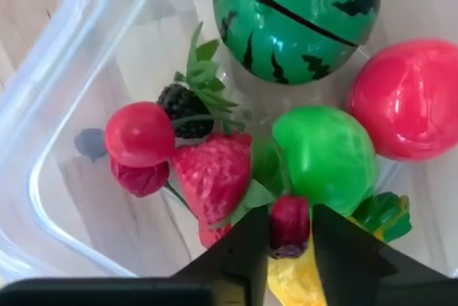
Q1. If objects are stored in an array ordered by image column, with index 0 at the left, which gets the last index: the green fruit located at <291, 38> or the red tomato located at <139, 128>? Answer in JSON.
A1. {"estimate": "the green fruit"}

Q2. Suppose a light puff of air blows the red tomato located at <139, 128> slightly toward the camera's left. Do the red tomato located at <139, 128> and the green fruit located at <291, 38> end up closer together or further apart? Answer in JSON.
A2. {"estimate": "further apart"}

